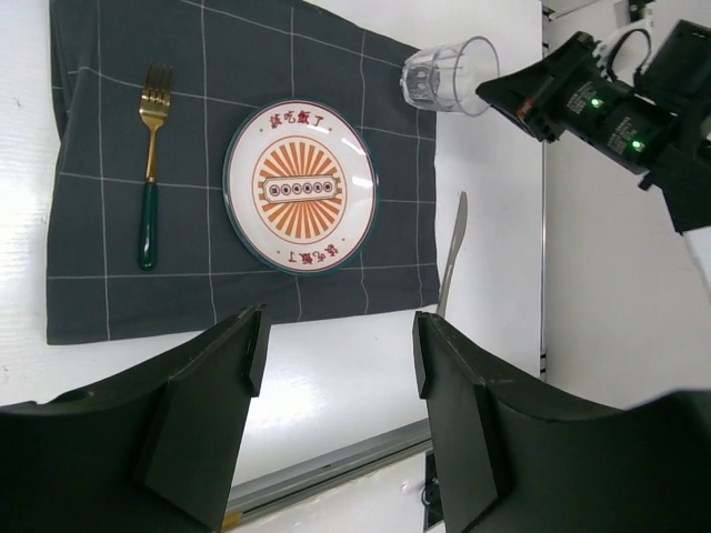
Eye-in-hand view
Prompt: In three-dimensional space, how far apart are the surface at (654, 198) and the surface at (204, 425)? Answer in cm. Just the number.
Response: 84.1

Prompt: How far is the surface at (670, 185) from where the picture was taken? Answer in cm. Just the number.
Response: 36.5

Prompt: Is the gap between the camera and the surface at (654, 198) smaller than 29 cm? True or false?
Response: False

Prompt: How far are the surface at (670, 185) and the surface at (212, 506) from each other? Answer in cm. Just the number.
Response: 41.9

